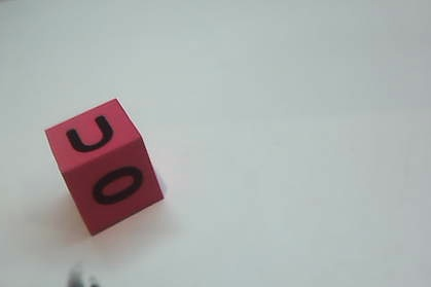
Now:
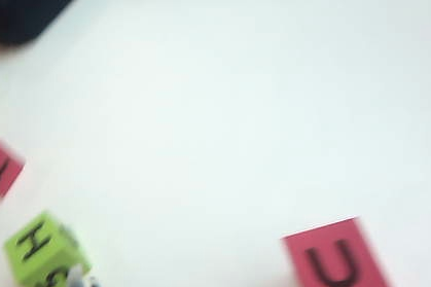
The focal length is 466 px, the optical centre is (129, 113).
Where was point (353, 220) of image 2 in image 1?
[111, 101]
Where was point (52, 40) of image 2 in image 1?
out of view
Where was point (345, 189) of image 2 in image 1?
hidden
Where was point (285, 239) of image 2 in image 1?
[46, 131]
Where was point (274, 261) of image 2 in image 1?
[54, 185]
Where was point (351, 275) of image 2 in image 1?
[105, 137]
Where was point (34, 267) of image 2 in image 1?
out of view
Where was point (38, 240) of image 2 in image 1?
out of view
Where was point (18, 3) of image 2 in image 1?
out of view
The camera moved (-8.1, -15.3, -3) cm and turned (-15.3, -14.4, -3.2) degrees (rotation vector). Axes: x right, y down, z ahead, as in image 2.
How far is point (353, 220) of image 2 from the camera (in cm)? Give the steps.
Same point in image 1: (111, 101)
Lens distortion: small
Corrected for the turn = (111, 101) rotated by (15.3, 14.4, 3.2) degrees = (237, -28)
Parallax in y = -28 - 220 = -248 px
Pixels from centre = -28 - 113 = -141 px
Depth = (focal length · move down - pixels from centre · move ahead) / parallax = (466 · (-15.3) - (-141) · (-3)) / (-248) = (-7129.8 - 423) / (-248) = -7552.8 / (-248) = 30.5 cm
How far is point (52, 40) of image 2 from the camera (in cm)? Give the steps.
Same point in image 1: out of view, so can't triangulate
Depth ≈ 75.0 cm
